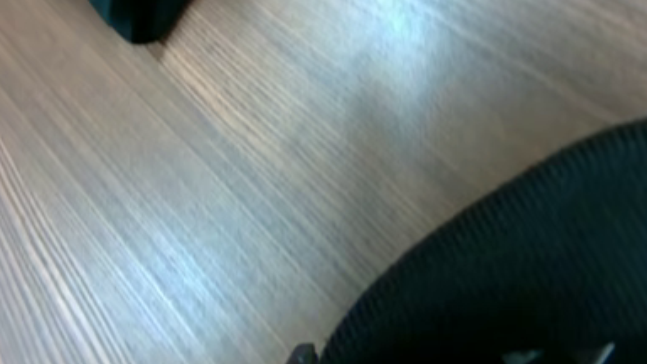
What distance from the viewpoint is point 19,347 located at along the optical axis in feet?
1.094

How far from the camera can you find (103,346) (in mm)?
297

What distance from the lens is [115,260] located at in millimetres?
300

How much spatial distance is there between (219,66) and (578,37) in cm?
16.9

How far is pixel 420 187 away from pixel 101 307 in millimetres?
192

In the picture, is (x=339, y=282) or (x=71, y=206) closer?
(x=339, y=282)

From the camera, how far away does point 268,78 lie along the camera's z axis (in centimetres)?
26.2

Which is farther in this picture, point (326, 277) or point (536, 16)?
point (326, 277)

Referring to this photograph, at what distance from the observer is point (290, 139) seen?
251 millimetres

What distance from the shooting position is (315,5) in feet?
0.832

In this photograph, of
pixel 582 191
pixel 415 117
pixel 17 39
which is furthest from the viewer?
pixel 17 39

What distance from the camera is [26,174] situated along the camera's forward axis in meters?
0.352

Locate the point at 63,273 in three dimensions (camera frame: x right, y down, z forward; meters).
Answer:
(-0.151, 0.053, 0.321)

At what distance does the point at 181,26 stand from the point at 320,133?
11.3 cm

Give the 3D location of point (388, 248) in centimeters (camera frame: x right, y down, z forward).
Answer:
(2.6, 2.7, 22.1)

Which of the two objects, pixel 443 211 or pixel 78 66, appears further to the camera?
pixel 78 66

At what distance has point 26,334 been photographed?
0.331 metres

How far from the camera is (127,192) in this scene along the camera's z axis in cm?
30.2

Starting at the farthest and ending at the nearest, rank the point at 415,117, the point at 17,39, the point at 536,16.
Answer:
the point at 17,39 → the point at 415,117 → the point at 536,16

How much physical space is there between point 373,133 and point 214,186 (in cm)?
8.8

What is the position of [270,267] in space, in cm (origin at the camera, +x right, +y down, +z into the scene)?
(-2.4, 3.8, 24.9)

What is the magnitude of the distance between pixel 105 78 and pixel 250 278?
158mm

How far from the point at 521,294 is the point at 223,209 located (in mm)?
173
